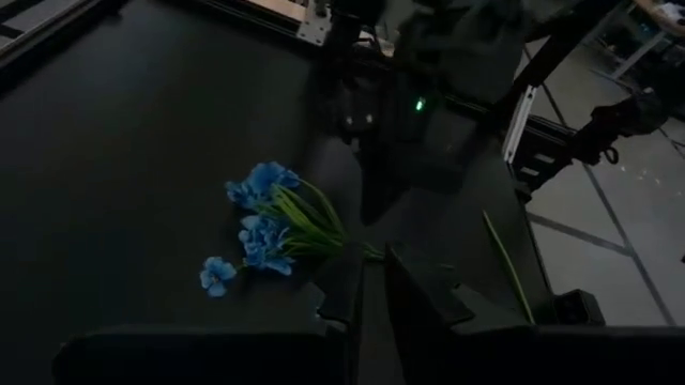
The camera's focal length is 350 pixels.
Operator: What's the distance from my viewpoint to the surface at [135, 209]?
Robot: 35.8cm
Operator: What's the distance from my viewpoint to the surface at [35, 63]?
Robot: 42.5cm
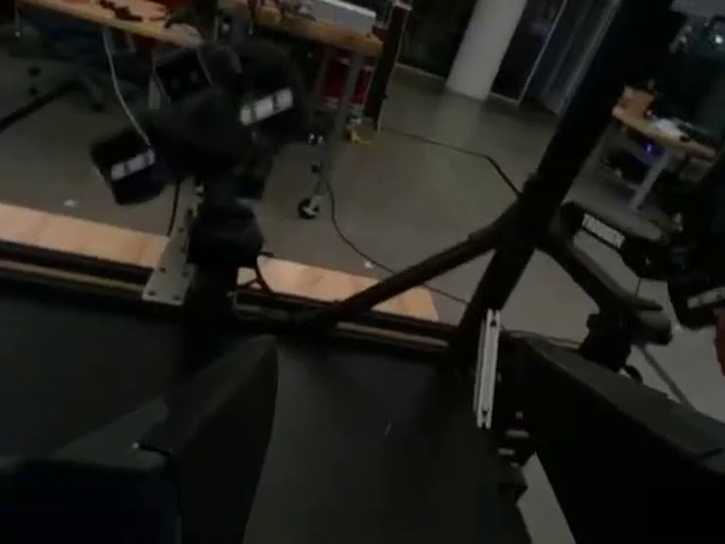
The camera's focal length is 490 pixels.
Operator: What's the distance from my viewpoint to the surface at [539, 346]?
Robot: 9.5cm
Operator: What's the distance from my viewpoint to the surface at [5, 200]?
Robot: 219.6cm
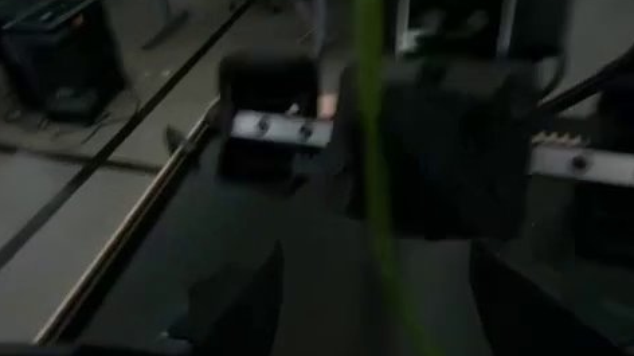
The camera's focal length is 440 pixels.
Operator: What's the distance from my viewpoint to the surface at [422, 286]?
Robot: 58.8cm
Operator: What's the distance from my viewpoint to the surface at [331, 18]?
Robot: 358.9cm
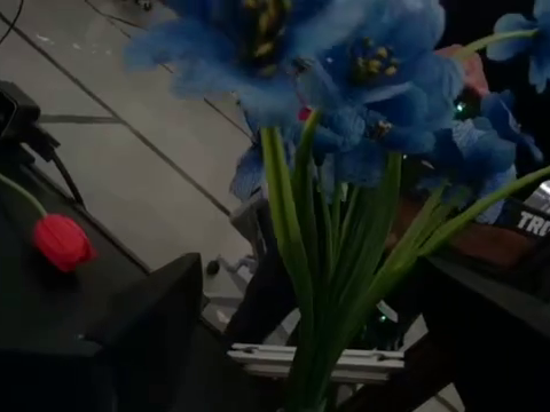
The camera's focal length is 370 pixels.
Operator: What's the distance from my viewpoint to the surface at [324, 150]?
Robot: 9.6cm
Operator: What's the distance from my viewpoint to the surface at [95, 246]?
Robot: 34.7cm
